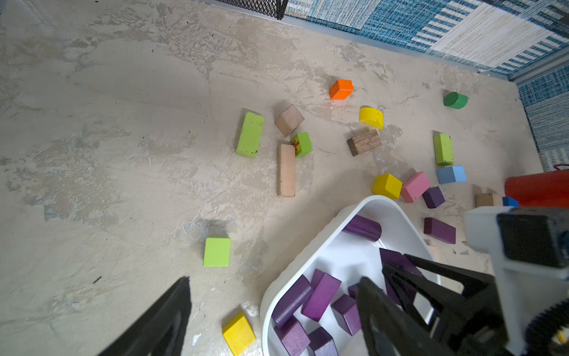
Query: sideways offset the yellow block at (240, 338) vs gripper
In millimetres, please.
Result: 40 mm left.
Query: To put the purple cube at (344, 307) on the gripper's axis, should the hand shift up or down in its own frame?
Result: Down.
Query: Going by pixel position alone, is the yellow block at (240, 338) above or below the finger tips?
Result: Below.
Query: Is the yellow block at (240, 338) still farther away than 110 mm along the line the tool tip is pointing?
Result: No.
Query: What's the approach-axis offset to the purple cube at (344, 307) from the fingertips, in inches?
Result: 3.9 in.
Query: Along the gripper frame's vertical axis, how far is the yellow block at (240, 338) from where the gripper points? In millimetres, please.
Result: 177 mm down.
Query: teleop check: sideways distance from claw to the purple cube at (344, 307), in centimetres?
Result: 9.4 cm right.
